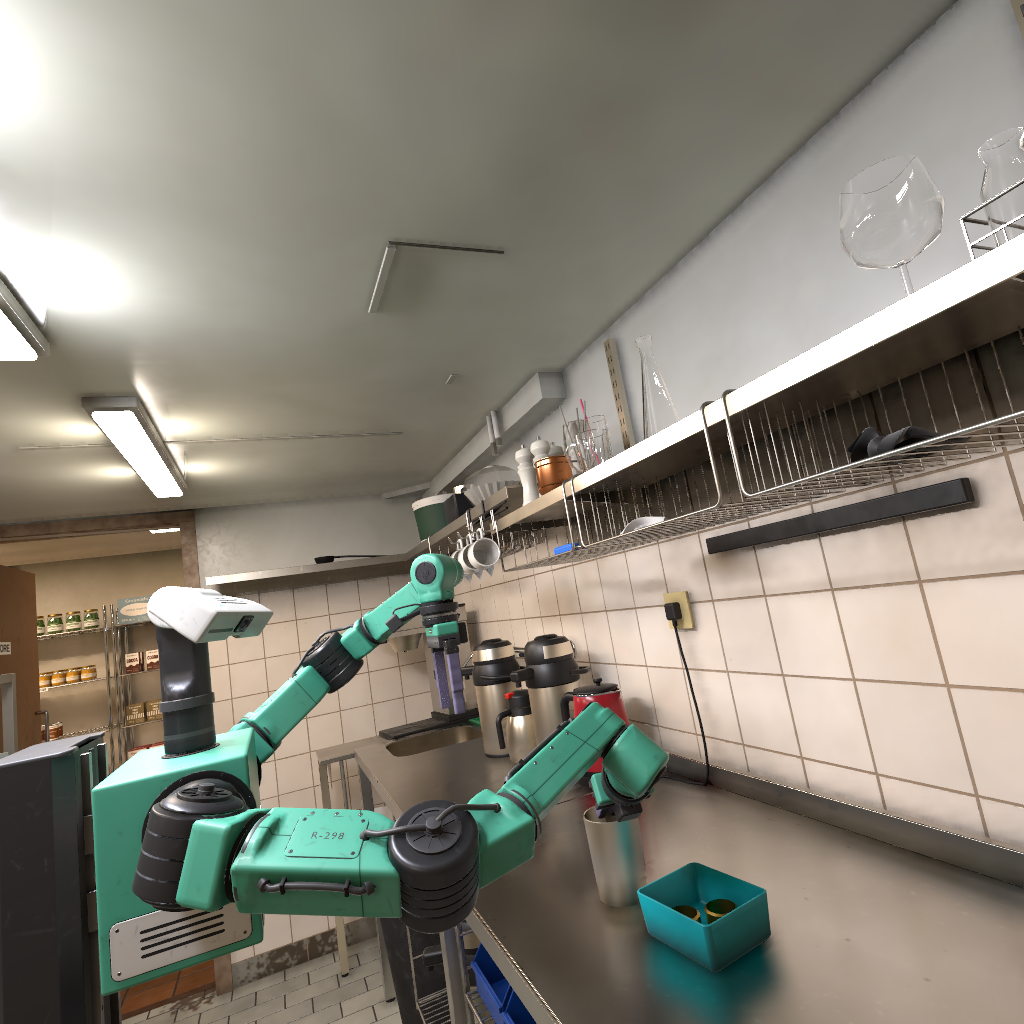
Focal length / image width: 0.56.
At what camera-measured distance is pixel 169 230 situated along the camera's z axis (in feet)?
3.072

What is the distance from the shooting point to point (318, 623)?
2.835m

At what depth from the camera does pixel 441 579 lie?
101.9cm

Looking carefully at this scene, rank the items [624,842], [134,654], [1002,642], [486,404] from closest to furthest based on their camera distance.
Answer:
[1002,642]
[624,842]
[486,404]
[134,654]

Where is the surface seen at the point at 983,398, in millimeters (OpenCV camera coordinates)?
(617, -149, 774)

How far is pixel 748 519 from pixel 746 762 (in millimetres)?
513

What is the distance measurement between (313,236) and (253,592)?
2.125 meters

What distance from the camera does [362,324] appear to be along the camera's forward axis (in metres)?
1.325

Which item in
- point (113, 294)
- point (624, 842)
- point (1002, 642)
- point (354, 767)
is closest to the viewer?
point (1002, 642)

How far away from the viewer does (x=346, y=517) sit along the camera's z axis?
2986 millimetres

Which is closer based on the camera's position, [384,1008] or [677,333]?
[677,333]

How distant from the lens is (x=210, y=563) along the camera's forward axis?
2.719m

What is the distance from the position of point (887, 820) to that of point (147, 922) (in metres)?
1.028

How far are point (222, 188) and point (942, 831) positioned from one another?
1.404 meters

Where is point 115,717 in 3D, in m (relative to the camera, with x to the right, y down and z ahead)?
(-3.203, 1.660, 4.775)

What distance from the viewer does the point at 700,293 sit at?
1234mm

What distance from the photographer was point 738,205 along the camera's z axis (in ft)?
3.659

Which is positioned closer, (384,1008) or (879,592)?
(879,592)

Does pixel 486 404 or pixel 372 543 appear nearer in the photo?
pixel 486 404

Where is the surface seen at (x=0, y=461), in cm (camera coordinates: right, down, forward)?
(-153.9, -15.2, 177.9)

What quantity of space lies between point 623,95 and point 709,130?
0.578 ft

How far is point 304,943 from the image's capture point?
255.5cm

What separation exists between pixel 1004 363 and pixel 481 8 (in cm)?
76.5
